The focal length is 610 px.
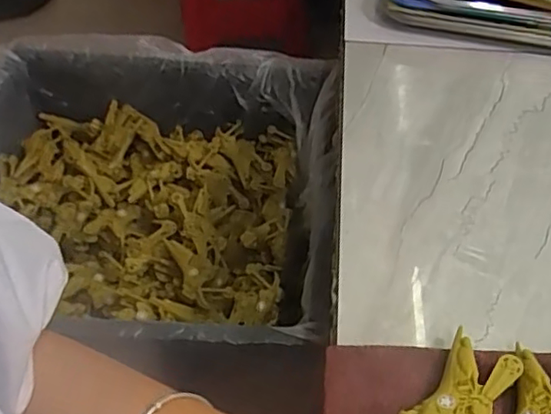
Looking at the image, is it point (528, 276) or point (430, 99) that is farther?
point (430, 99)

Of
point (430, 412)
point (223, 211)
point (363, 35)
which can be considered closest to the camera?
point (430, 412)

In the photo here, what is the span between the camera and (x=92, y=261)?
788 millimetres

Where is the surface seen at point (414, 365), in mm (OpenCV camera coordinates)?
(90, 103, 384)

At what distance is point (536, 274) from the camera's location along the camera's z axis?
1.434 ft

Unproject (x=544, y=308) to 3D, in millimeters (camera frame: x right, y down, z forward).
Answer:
(196, 74, 419)

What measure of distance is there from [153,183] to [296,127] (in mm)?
197

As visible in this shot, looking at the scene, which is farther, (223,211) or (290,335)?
(223,211)

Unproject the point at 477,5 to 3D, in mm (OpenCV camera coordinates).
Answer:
(214, -212, 641)

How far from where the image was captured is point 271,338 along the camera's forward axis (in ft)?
1.741

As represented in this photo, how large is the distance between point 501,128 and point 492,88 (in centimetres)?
6.1

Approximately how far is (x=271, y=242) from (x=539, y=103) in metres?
0.359

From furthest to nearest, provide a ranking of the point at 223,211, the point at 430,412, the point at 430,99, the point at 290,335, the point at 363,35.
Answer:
the point at 223,211
the point at 363,35
the point at 430,99
the point at 290,335
the point at 430,412

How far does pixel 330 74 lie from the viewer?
0.783 m

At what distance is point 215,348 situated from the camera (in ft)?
1.745

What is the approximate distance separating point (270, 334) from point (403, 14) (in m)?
0.376

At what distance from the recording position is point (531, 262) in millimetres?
445

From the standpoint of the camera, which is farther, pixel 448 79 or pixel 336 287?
pixel 448 79

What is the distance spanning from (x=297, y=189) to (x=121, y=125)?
253mm

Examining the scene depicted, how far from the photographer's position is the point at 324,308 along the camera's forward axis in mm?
545

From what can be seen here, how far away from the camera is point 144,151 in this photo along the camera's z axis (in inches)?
34.53

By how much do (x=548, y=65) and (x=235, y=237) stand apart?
43.4 centimetres

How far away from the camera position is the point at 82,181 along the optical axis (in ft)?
2.649
